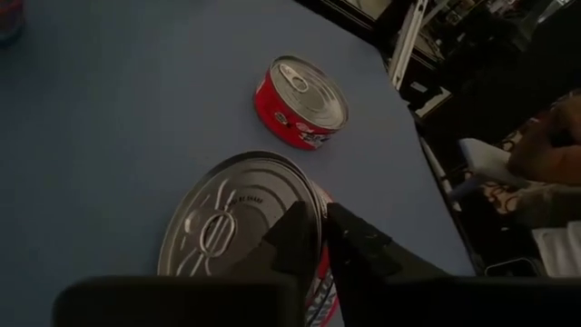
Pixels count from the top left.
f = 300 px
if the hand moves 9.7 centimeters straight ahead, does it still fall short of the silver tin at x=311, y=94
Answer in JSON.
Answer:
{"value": true}
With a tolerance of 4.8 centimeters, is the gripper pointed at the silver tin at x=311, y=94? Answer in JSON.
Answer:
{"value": true}
